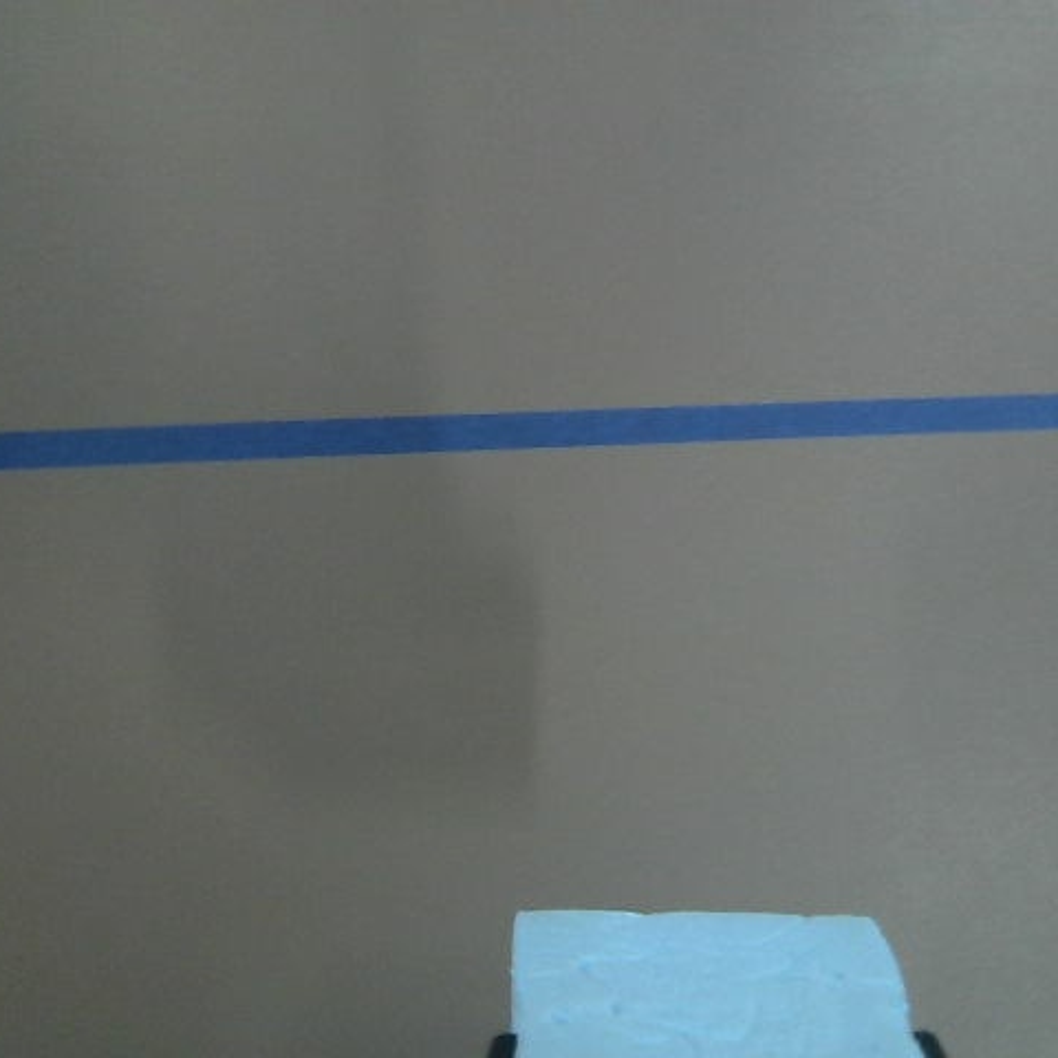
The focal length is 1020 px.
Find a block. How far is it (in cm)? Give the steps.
Position in the image: (607, 981)
Edges: (514, 984), (902, 984)
Size in pixels = 902 − 514 = 388 px
Physical size ≈ 6.0 cm
Depth = focal length × physical size ÷ size in pixels = 1020 × 6.0 ÷ 388 = 15.8 cm
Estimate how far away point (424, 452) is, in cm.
27.6
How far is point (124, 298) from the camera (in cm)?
26.9
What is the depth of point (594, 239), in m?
0.277
